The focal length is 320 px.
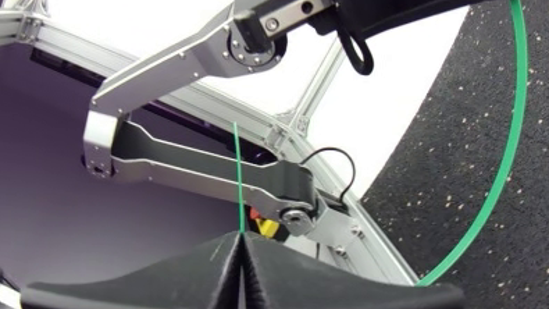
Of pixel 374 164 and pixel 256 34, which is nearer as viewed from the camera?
pixel 256 34

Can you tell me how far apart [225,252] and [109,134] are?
310 millimetres

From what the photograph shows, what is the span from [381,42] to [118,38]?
606mm

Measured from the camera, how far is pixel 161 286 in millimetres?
50

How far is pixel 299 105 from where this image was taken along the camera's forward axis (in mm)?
802

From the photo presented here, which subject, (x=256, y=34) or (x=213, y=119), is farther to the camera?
(x=213, y=119)

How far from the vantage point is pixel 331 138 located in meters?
0.679

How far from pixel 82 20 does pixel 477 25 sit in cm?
81.3

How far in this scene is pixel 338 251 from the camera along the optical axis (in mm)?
453

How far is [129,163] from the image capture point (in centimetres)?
36.5

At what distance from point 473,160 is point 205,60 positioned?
328mm

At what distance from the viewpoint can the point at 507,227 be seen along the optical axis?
26.3cm

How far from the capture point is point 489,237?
0.915ft

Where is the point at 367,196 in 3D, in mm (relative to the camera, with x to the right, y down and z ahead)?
(149, 67, 488)

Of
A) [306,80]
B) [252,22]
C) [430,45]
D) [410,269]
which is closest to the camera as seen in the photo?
[252,22]

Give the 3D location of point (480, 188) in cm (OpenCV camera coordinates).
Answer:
(24.4, 3.9, 31.5)

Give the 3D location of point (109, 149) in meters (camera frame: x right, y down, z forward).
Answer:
(-0.194, -0.006, 0.337)

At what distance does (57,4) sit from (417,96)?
31.90 inches

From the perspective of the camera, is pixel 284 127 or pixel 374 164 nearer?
pixel 374 164

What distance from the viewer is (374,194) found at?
1.565 ft

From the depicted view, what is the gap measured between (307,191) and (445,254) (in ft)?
0.657

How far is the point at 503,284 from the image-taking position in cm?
23.9

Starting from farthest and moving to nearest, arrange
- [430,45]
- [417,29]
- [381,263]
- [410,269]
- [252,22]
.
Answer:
1. [417,29]
2. [430,45]
3. [381,263]
4. [410,269]
5. [252,22]
